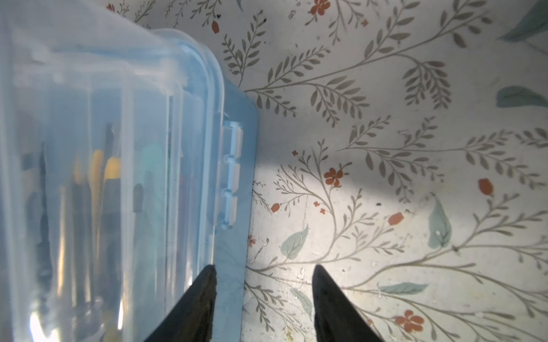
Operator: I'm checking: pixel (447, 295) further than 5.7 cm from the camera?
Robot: Yes.
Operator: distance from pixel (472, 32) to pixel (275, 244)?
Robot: About 18.1 cm.
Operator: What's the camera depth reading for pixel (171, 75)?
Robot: About 8.4 cm.
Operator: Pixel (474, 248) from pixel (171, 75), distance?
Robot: About 19.3 cm.
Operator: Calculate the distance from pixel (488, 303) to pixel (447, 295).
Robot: About 2.0 cm.
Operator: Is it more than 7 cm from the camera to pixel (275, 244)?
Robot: Yes.
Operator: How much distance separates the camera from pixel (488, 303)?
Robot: About 11.8 cm.
